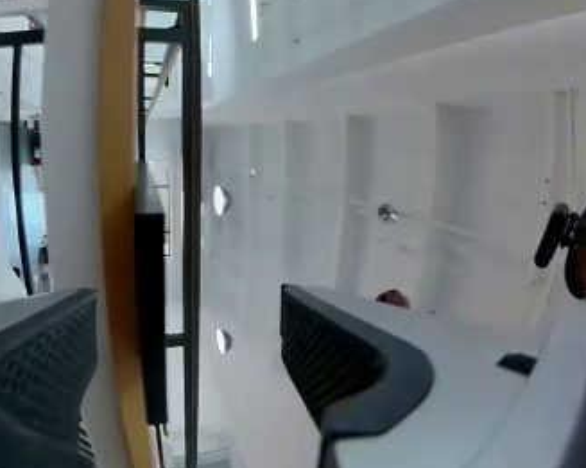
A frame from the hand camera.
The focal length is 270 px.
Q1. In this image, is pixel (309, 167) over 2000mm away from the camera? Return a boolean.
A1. True

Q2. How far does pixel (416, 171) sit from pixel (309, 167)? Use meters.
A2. 2.144m.

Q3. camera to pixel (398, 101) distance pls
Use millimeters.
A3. 2695mm.

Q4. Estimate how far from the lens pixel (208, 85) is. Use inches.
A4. 226.2in.

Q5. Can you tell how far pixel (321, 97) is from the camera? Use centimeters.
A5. 273.3cm.

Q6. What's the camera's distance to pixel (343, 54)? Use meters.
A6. 1.760m.

